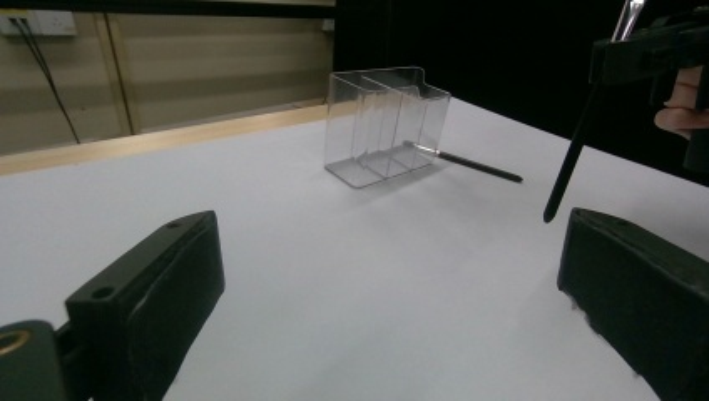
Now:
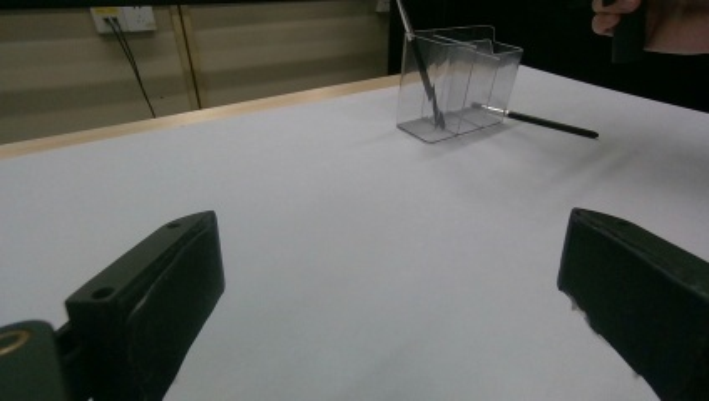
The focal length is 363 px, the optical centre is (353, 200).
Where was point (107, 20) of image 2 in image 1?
[14, 21]
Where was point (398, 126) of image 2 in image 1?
[326, 167]
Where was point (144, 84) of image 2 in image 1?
[60, 93]
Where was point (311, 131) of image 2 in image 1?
[231, 171]
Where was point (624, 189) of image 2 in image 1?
[546, 240]
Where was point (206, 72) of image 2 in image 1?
[136, 83]
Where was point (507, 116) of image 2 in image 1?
[438, 156]
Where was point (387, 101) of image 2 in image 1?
[318, 135]
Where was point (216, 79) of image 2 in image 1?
[148, 91]
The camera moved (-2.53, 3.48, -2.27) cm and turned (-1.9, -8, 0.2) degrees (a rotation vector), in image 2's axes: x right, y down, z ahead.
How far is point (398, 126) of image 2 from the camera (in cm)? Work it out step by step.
In image 1: (326, 167)
Lens distortion: small
Corrected for the turn = (326, 167) rotated by (1.9, 8, -0.2) degrees = (377, 155)
Disparity in y = 155 - 126 = 29 px
Pixels from centre = 155 - 200 = -45 px
Depth = (focal length × move down - pixels from centre × move ahead) / disparity = (363 × 3.48 - (-45) × (-2.27)) / 29 = (1263.24 - 102.15) / 29 = 1161.09 / 29 = 40.0 cm
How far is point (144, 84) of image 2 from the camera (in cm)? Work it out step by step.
In image 1: (60, 93)
Lens distortion: small
Corrected for the turn = (60, 93) rotated by (1.9, 8, -0.2) degrees = (133, 91)
Disparity in x = 133 - 144 = -11 px
Pixels from centre = 133 - 353 = -220 px
Depth = (focal length × move right - pixels from centre × move ahead) / disparity = (363 × (-2.53) - (-220) × (-2.27)) / (-11) = (-918.39 - 499.4) / (-11) = -1417.79 / (-11) = 128.9 cm
